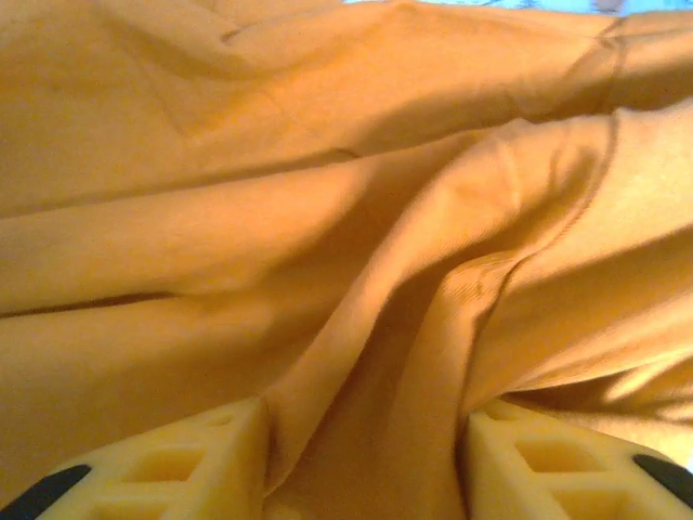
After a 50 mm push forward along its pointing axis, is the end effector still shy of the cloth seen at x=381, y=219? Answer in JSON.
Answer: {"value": false}
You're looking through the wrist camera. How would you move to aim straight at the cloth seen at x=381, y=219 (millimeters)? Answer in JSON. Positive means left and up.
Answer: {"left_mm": -6, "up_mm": 37}
